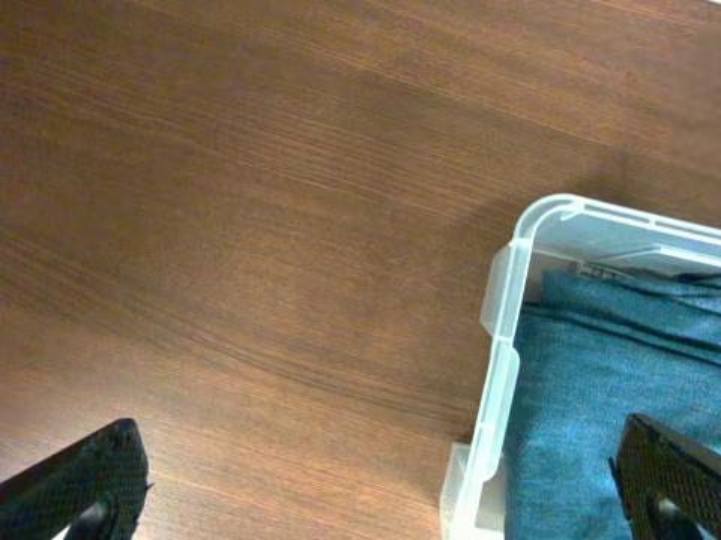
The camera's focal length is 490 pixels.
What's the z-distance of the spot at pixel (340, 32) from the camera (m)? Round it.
0.42 m
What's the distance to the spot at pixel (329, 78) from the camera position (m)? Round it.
0.42 m
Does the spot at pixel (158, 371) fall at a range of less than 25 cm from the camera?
nope
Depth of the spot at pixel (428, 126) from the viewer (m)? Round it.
0.41 m
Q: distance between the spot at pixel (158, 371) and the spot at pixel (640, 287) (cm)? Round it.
38 cm
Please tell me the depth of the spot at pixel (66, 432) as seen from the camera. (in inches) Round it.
17 in
